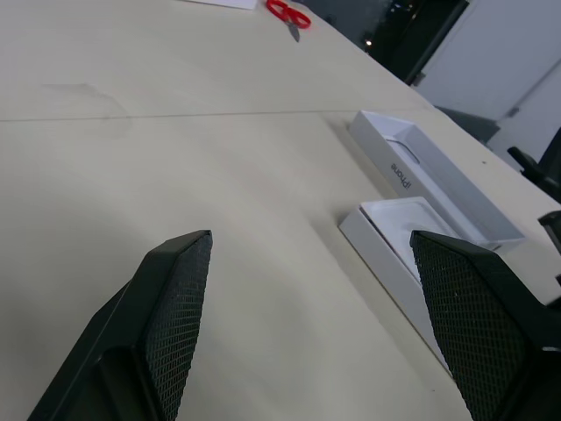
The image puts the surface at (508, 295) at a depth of 6.4 centimetres.
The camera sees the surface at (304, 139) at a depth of 31.4 centimetres.
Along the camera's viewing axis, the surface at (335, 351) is 17.0 centimetres out.
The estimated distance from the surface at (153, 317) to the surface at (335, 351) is 13.1 centimetres.
